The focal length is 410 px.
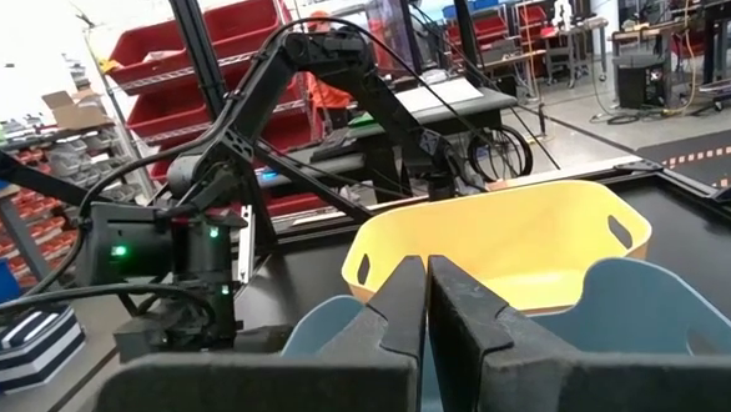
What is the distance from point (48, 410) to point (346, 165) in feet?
7.67

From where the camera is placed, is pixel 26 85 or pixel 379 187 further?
pixel 26 85

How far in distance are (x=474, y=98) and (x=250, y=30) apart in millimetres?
2274

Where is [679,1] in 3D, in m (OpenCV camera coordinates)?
(3.124, -2.031, 3.855)

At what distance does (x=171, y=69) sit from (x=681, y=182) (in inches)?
126.38

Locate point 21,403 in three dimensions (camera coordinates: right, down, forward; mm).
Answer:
(-1980, 1140, 2387)

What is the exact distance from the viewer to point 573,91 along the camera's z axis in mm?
4743

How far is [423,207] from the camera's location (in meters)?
0.50

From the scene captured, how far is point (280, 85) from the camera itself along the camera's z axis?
47.1 cm

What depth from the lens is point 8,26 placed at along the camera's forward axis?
3601 millimetres

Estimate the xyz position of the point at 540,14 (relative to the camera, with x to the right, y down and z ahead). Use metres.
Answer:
(1.912, -2.087, 4.291)

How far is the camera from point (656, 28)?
3923 mm

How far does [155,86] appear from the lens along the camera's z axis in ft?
9.95

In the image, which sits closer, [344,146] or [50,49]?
[344,146]

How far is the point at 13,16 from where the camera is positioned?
3.60 metres

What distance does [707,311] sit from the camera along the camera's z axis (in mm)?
241

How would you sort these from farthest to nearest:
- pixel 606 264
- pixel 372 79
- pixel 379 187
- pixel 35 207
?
pixel 35 207 → pixel 379 187 → pixel 372 79 → pixel 606 264

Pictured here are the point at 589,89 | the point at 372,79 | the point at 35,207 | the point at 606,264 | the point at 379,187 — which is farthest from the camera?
the point at 589,89

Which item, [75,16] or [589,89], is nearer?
[75,16]

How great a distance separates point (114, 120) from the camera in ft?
11.72

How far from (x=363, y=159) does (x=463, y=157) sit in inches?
20.49

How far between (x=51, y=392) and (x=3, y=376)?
1.169ft

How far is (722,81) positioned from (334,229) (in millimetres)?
4900
